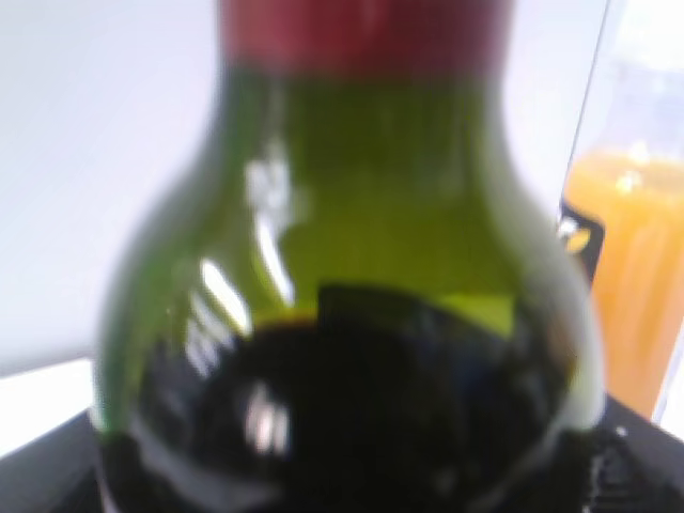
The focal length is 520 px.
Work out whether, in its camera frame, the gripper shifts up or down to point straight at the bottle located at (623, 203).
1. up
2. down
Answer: 1
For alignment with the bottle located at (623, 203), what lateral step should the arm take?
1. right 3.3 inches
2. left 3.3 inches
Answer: 1
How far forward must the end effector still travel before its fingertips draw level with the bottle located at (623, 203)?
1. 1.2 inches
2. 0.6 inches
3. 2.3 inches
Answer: 3
